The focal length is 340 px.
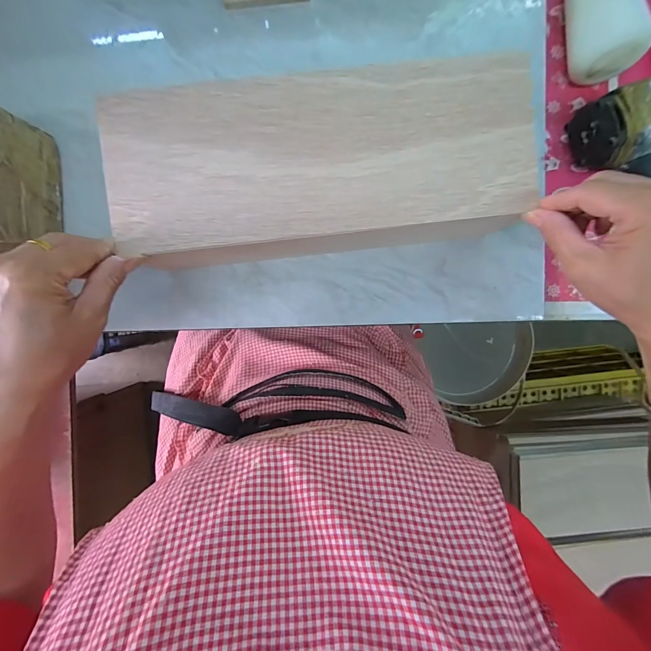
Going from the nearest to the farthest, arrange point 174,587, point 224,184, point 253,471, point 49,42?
point 174,587 < point 253,471 < point 224,184 < point 49,42

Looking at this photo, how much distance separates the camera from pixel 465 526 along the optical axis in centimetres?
17.9

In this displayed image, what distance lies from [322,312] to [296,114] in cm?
18.0

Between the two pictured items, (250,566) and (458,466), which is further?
(458,466)

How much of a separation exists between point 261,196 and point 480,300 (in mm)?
248

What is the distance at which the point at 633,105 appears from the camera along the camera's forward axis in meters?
0.304

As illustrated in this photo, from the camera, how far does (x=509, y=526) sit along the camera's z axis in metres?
0.179

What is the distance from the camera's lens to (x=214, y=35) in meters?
0.346

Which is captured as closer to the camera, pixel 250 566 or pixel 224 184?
pixel 250 566

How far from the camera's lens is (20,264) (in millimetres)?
201

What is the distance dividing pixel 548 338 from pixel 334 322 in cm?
96.9

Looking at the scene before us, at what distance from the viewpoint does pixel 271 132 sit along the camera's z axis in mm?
261

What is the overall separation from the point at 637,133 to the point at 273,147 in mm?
332

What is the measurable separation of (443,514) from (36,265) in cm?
28.0

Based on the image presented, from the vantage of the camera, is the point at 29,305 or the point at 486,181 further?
the point at 486,181

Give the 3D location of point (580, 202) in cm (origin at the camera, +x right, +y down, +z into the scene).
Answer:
(17.8, -8.6, 23.4)

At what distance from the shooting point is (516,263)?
0.359m

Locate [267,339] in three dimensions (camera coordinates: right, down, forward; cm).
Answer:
(-7.2, 1.7, 41.6)

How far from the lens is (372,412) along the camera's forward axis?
13.67 inches

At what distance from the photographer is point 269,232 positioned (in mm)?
264

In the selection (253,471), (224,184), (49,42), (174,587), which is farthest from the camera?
(49,42)

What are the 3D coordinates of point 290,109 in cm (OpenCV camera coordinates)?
(-2.7, -16.7, 26.0)

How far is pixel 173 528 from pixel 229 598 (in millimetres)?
45
